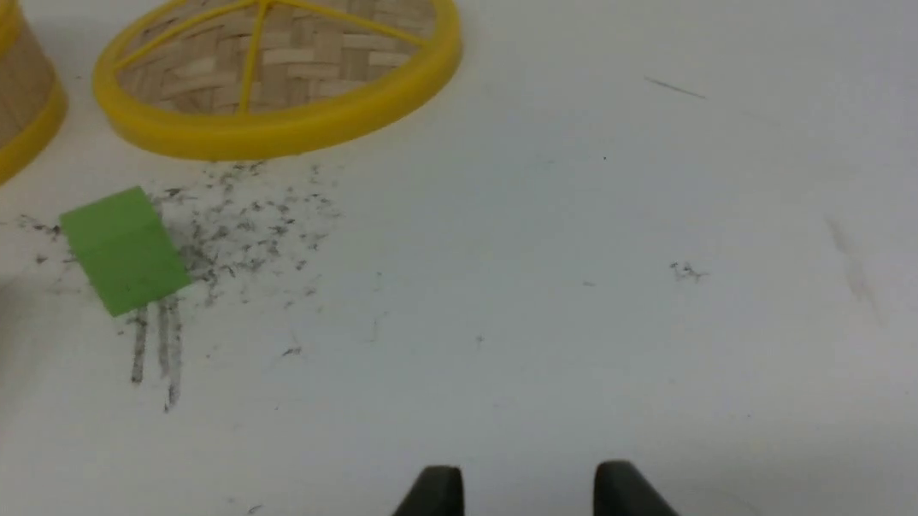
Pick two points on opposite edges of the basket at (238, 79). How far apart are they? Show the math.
Physical size ≈ 20.5 cm
Opposite edges: (94, 79), (448, 79)
Size in the image = 448 − 94 = 354 px
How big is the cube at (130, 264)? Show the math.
Physical size ≈ 4.6 cm
Opposite edges: (99, 200), (149, 301)
Size in the image = √((149 − 99)² + (301 − 200)²) = 113 px
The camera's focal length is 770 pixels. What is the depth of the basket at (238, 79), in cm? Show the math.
Depth = focal length × physical size / size in the image = 770 × 20.5 / 354 = 44.6 cm
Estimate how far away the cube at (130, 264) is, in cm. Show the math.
Depth = focal length × physical size / size in the image = 770 × 4.6 / 113 = 31.3 cm
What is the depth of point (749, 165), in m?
0.369
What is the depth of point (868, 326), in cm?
29.0
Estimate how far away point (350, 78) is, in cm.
42.1
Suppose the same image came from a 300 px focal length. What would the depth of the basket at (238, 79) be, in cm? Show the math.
Depth = focal length × physical size / size in the image = 300 × 20.5 / 354 = 17.4 cm
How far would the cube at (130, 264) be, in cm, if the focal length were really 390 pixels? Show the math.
Depth = focal length × physical size / size in the image = 390 × 4.6 / 113 = 15.9 cm
